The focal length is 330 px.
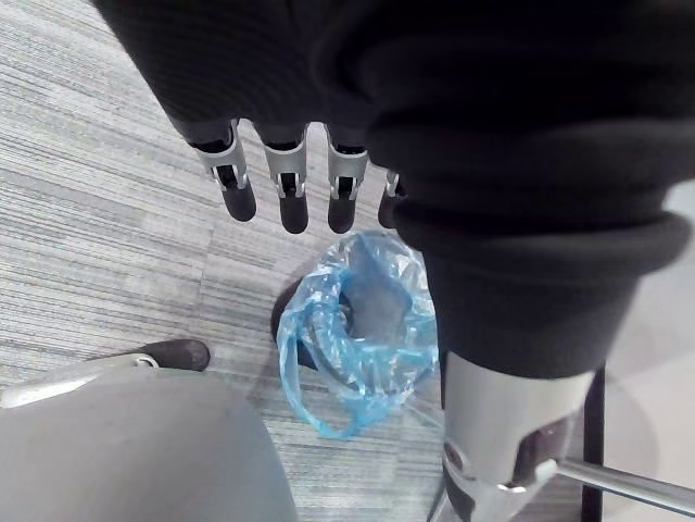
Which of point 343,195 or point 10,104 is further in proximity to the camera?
point 10,104

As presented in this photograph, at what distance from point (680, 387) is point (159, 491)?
1076mm

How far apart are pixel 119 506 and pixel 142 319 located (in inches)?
17.00

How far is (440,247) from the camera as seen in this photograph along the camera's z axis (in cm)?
6.0

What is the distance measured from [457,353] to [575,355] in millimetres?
24

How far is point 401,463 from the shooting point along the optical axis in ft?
2.256

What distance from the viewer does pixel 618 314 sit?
64 mm

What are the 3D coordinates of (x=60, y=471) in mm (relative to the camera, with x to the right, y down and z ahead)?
(-150, 101, 164)

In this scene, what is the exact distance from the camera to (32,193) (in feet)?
1.583

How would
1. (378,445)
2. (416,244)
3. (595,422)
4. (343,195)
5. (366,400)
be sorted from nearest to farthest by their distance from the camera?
(416,244) < (343,195) < (366,400) < (378,445) < (595,422)

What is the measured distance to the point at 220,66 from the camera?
0.060 meters

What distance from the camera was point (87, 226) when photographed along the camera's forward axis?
20.00 inches

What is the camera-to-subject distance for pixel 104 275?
50.9cm

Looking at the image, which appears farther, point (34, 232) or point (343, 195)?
point (34, 232)

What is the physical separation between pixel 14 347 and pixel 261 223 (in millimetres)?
394

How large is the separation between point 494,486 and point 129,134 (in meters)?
0.683

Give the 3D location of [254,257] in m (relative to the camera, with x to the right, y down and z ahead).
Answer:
(-0.190, -0.026, 0.612)

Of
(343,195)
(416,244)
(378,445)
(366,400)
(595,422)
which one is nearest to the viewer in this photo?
(416,244)

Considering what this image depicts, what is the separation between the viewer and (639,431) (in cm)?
83.3

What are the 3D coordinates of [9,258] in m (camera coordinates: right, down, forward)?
(-0.494, -0.018, 0.462)

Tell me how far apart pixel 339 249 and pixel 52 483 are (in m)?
0.326

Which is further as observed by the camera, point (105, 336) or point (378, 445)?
point (378, 445)

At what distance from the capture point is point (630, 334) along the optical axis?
2.947ft
